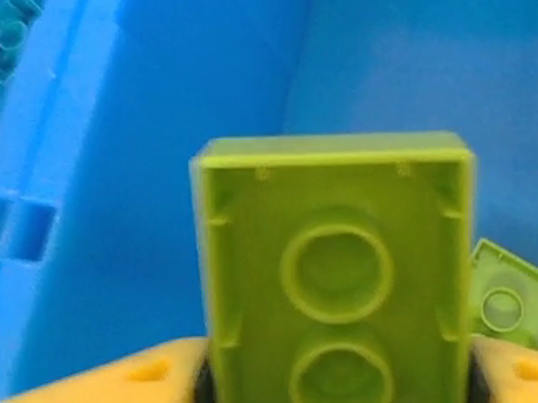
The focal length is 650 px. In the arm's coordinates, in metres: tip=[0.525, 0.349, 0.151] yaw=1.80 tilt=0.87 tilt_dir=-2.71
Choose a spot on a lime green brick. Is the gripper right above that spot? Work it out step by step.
Lime green brick: at (335, 305)
Where the gripper would land: (344, 369)
Gap right in the picture: about 0.003 m
Gap up in the picture: about 0.007 m
Picture right, in the arm's axes = (cos(yaw), sin(yaw)) = (cos(1.80), sin(1.80)) = (-0.227, 0.974)
Picture up, in the arm's axes = (-sin(yaw), cos(yaw)) = (-0.974, -0.227)
Move = gap right * picture right + gap up * picture up = 0.003 * (-0.227, 0.974) + 0.007 * (-0.974, -0.227) = (-0.007, 0.001) m
New position = tip + move = (0.525, 0.349) + (-0.007, 0.001) = (0.518, 0.350) m
Length of the move = sqrt((-0.007)^2 + 0.001^2) = 0.007 m
Lined up (within 0.02 m)? 0.007 < 0.02, so yes
